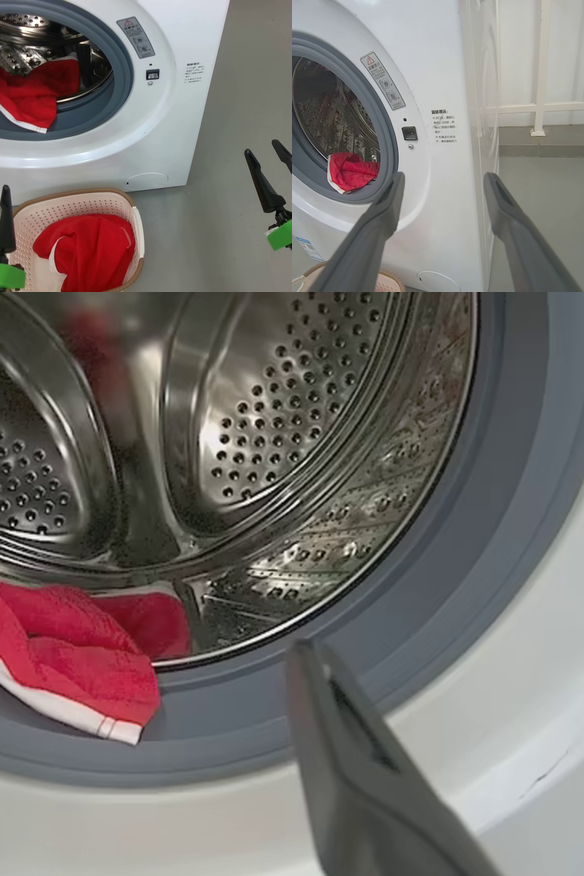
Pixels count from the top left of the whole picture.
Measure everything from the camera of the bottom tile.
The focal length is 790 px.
What's the range from the camera to the point at x=162, y=664?
A: 0.149 m
B: 0.628 m
C: 0.389 m
D: 0.241 m
Answer: C
I need to know which of the point at x=498, y=521 and the point at x=493, y=746 is farther from the camera.
A: the point at x=493, y=746
B: the point at x=498, y=521
Answer: A
Where along the depth axis is the point at x=31, y=633, counting from the camera?
A: 0.772 m
B: 0.362 m
Answer: B
The point at x=159, y=843: less than 0.6 m from camera?
A: Yes
B: No
Answer: A
What's the distance from my viewpoint to the point at x=21, y=825?
A: 0.159 m
B: 0.033 m
C: 0.073 m
D: 0.348 m
Answer: D
Could you estimate how far the point at x=182, y=724 is from the camera?
A: 0.355 m
B: 0.188 m
Answer: A
